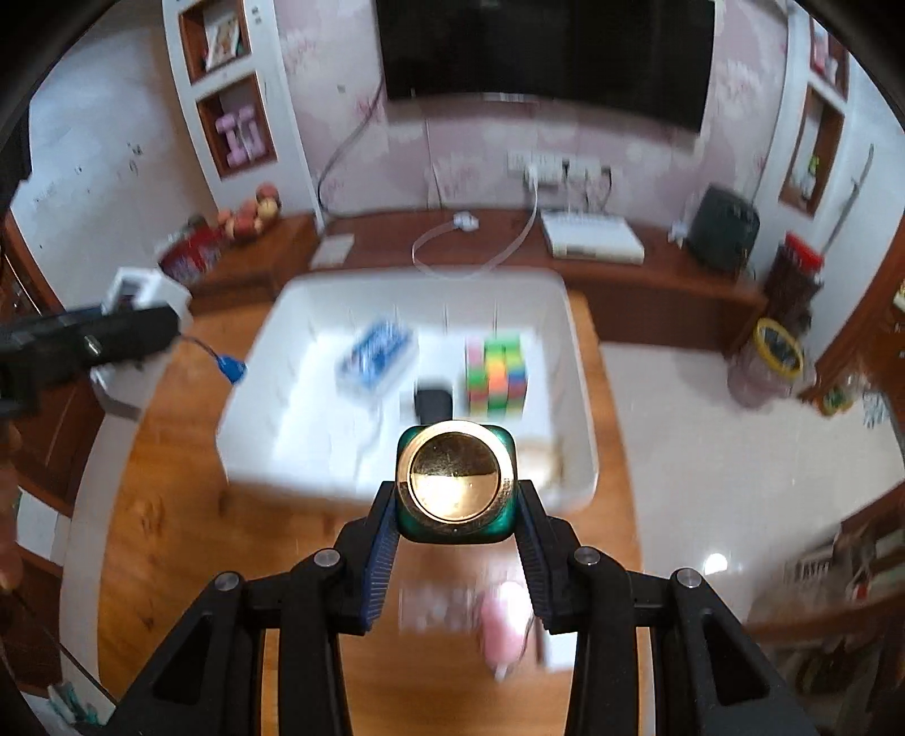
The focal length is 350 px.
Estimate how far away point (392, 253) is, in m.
1.005
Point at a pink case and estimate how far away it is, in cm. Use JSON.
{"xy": [503, 629], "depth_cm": 22.1}
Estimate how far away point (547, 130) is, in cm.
87.5
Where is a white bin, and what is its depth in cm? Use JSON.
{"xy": [282, 442], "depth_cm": 33.4}
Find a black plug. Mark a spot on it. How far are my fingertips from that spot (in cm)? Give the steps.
Where the fingertips would meet: at (460, 496), depth ≈ 12.9 cm
Black plug: at (432, 403), depth ≈ 32.6 cm
Forward = object depth - fingertip depth = 32.6 - 12.9 = 19.7 cm
Right of the fingertips ≈ -2.5 cm
Down from the fingertips ≈ -3.3 cm
Straight-line distance = √(forward² + right² + down²) = √(19.7² + (-2.5)² + (-3.3)²) = 20.1 cm
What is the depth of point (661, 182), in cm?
95.0
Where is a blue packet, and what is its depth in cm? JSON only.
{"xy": [375, 351], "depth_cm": 35.3}
